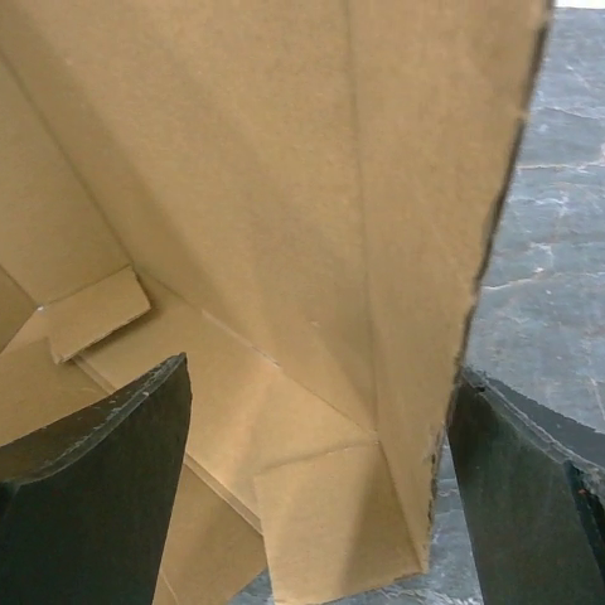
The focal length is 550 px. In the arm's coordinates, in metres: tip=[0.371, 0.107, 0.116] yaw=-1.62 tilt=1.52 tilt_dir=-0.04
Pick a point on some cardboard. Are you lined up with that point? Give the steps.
Cardboard: at (117, 183)
Where the gripper would land if lowered straight down: (347, 482)
Error right in the image ~ -0.090 m
Error up in the image ~ 0.105 m
Image right, in the arm's axes = (cos(yaw), sin(yaw)) = (cos(-1.62), sin(-1.62)) = (-0.049, -0.999)
Image up, in the arm's axes = (-sin(yaw), cos(yaw)) = (0.999, -0.049)
Move = error right * image right + error up * image up = -0.090 * (-0.049, -0.999) + 0.105 * (0.999, -0.049) = (0.109, 0.085) m
Goal = tip + move = (0.371, 0.107) + (0.109, 0.085) = (0.480, 0.192) m
Distance to move = sqrt(0.109**2 + 0.085**2) = 0.138 m
Lined up (within 0.02 m)? 0.138 >= 0.02, so no
